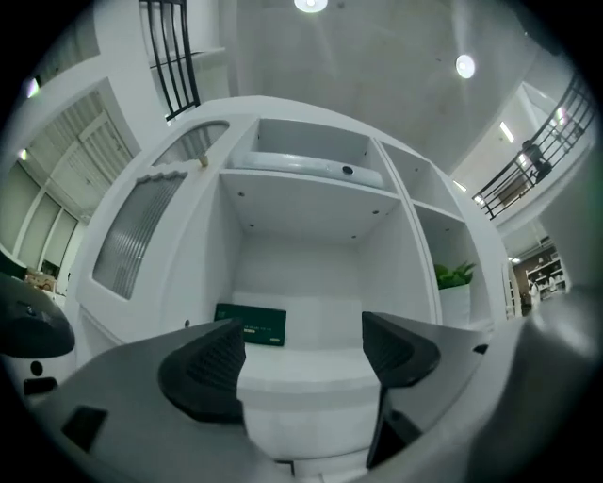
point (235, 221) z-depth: 347 mm
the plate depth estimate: plate not visible
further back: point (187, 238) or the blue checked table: no blue checked table visible
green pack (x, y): (250, 324)
